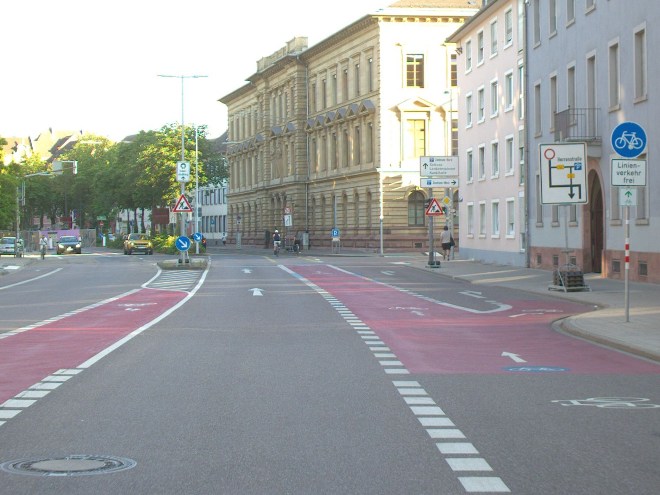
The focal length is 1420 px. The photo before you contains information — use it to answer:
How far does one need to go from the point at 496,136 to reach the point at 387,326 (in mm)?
43718

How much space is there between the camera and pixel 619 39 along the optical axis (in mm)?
43564

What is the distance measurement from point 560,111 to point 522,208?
866 centimetres

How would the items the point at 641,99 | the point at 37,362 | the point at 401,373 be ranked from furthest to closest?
the point at 641,99 → the point at 37,362 → the point at 401,373

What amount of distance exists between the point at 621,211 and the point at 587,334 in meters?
22.6

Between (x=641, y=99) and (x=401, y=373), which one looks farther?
(x=641, y=99)

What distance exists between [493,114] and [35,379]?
53992 millimetres

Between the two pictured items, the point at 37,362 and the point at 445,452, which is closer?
the point at 445,452

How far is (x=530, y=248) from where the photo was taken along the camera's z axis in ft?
192

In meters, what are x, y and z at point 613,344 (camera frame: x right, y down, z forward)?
(3.91, 1.33, 19.64)

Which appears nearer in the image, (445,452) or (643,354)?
(445,452)

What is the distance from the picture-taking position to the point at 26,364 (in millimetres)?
16331

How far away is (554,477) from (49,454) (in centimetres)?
341

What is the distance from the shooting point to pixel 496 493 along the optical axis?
8.21 metres

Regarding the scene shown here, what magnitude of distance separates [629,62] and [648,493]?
36.1 m

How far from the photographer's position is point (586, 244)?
48.4 m

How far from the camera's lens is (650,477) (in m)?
8.82

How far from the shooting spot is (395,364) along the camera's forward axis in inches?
642

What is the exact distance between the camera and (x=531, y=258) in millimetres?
58321

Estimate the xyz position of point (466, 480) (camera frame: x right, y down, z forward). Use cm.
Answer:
(83, 141, 869)

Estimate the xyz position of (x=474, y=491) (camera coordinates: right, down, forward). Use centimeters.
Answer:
(84, 141, 830)

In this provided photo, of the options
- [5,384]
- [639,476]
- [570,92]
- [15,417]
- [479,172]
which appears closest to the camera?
[639,476]

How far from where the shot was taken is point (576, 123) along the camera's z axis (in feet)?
148
